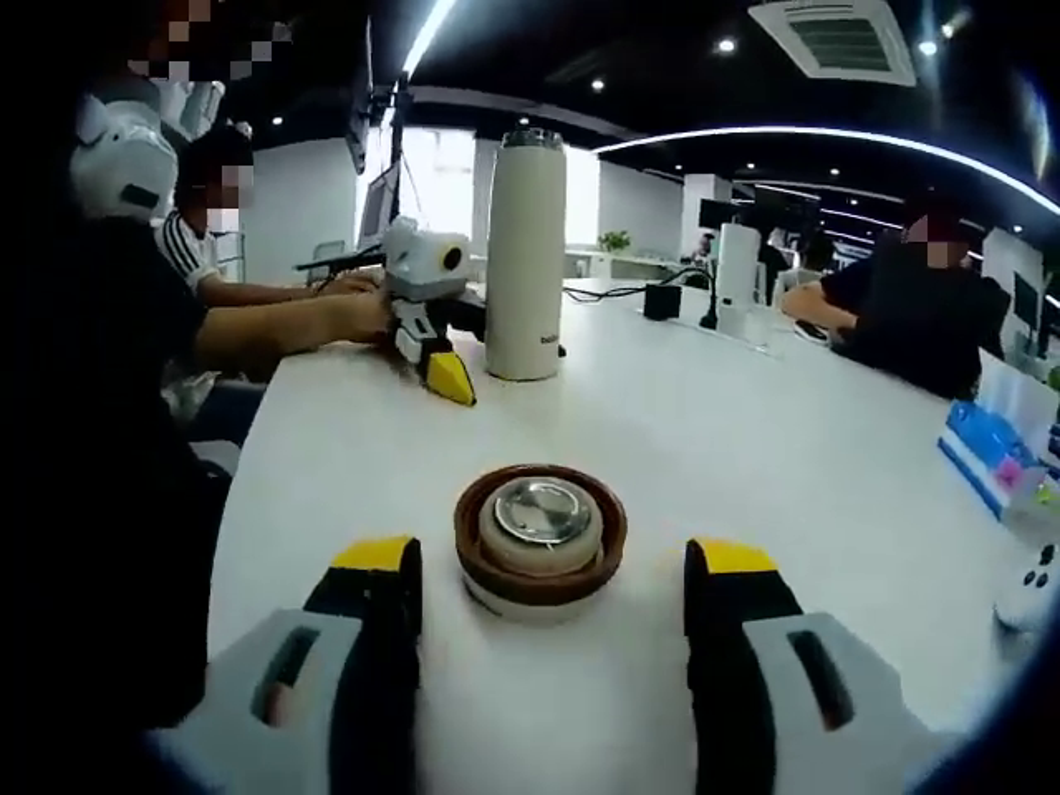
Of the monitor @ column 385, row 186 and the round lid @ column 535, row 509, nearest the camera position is the round lid.
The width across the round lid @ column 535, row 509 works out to 3.1 centimetres.
